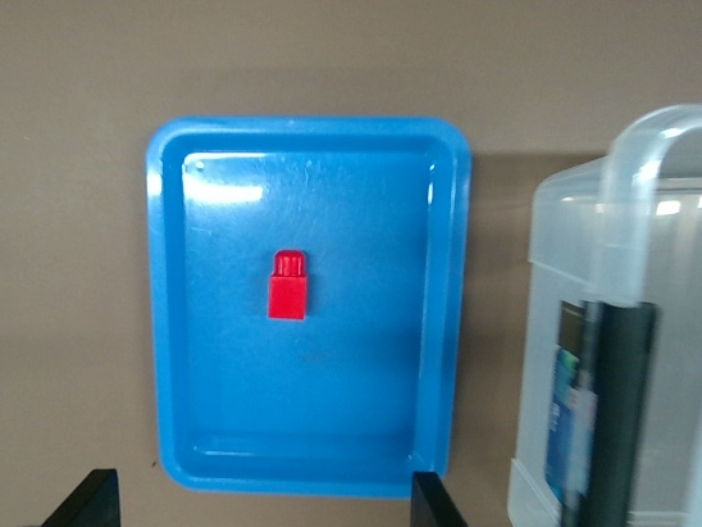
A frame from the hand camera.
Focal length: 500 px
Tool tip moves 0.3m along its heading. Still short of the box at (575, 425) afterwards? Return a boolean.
false
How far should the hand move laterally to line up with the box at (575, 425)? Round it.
0.18m to the right
